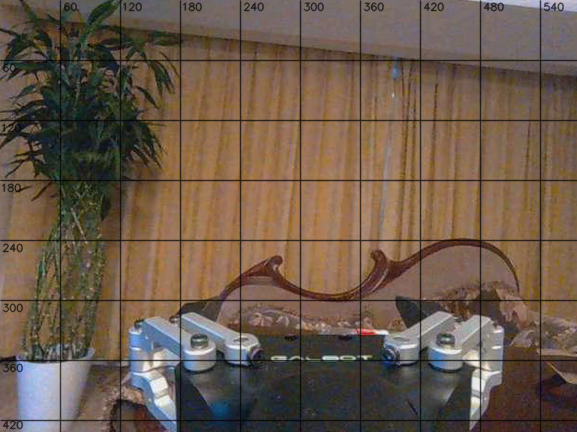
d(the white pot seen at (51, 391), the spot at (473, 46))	2.97 m
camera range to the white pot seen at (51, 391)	1.67 m
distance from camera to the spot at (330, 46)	2.47 m
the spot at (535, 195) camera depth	2.61 m
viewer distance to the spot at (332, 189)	2.54 m
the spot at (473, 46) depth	2.28 m
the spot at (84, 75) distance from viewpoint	2.10 m
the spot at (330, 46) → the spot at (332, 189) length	0.96 m
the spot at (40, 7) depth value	2.25 m
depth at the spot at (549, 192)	2.60 m
